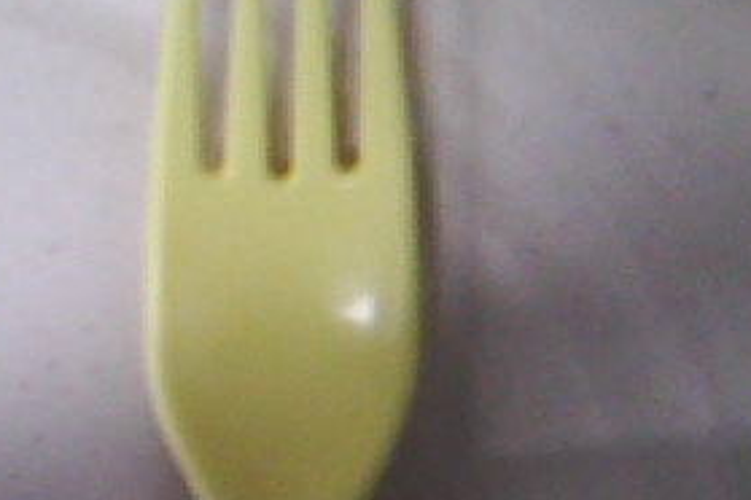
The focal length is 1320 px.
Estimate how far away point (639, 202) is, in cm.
11.7
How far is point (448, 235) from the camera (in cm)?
12.3
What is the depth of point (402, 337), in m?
0.115
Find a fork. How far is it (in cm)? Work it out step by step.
Pixel: (281, 235)
Edge pixels: (165, 435), (397, 435)
Apparent span = 397 - 165 = 232 px
Actual span ≈ 2.0 cm
Depth = focal length * actual span / apparent span = 1320 * 2.0 / 232 = 11.4 cm
